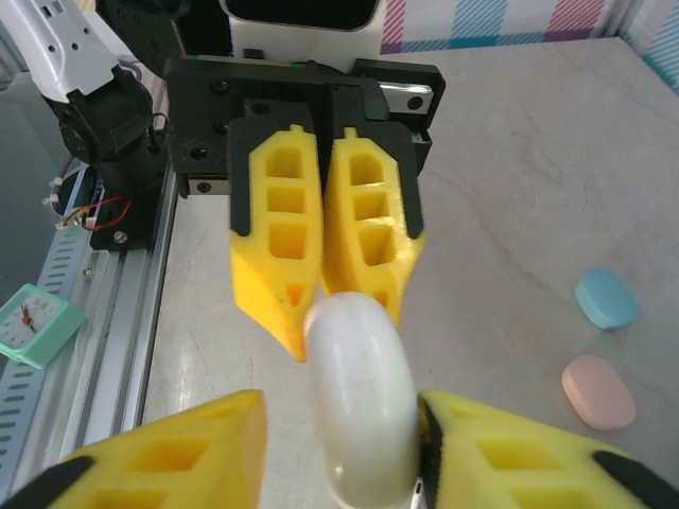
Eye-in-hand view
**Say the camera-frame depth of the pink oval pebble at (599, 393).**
335 millimeters

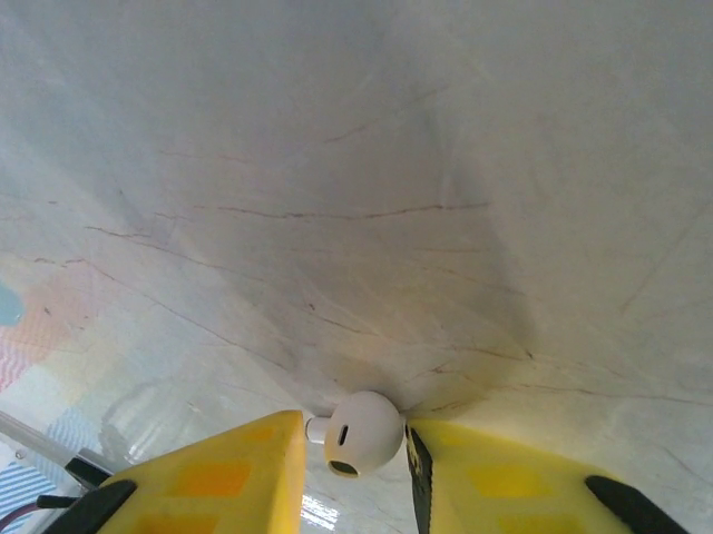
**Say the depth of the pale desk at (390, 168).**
55 millimeters

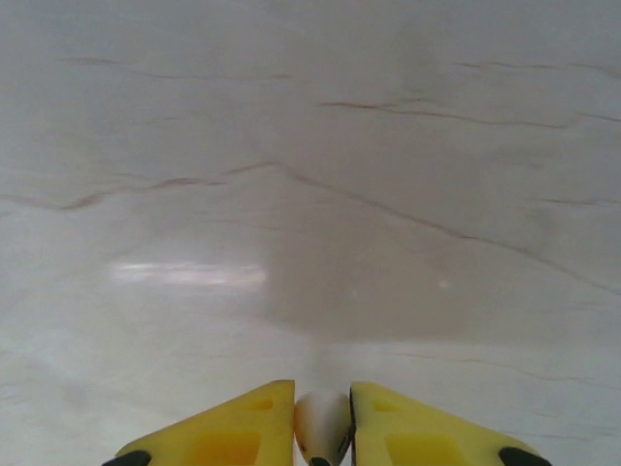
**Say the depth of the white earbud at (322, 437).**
82 millimeters

